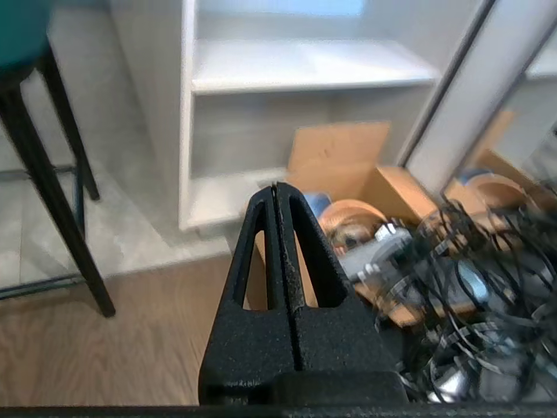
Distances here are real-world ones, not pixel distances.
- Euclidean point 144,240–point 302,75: 0.57 m
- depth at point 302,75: 0.72 m
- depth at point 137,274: 0.87 m
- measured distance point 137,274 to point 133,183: 0.33 m
